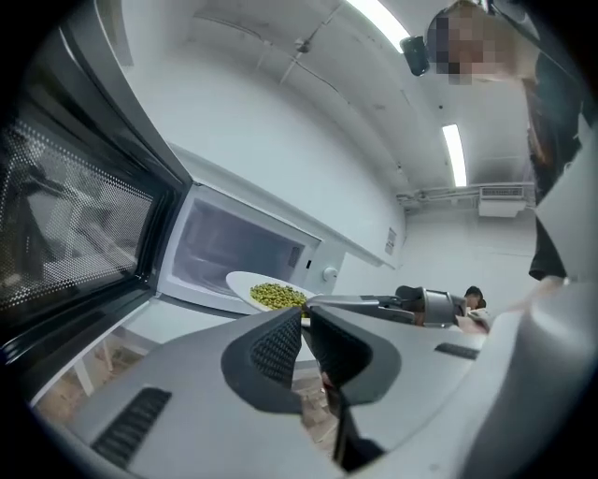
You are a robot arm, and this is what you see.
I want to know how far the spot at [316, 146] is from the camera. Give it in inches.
~65.6 inches

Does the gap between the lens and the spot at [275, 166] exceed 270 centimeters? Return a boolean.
false

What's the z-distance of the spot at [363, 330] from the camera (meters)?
~0.063 meters

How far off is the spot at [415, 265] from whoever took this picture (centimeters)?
~270.0 centimeters

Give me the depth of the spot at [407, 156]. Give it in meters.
~1.982 meters

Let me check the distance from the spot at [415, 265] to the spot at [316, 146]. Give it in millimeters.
~3208 millimeters

